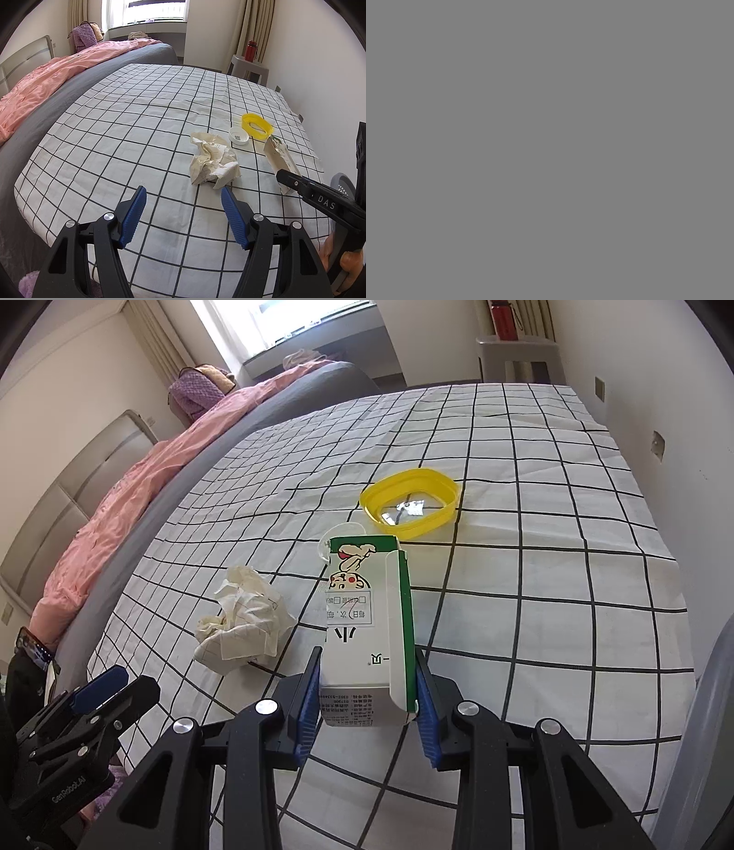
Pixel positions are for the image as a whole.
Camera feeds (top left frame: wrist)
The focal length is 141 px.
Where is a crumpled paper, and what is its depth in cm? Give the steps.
Location: (213, 160)
Endpoints: (191, 160), (237, 162)
Apparent size = √((237 − 191)² + (162 − 160)²) = 46 px
Real size ≈ 5.6 cm
Distance from the camera = focal length × real size / apparent size = 141 × 5.6 / 46 = 17.2 cm
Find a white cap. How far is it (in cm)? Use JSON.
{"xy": [238, 139], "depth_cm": 25.3}
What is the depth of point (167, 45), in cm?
88.6
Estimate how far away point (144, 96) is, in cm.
32.5
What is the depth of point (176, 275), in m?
0.11
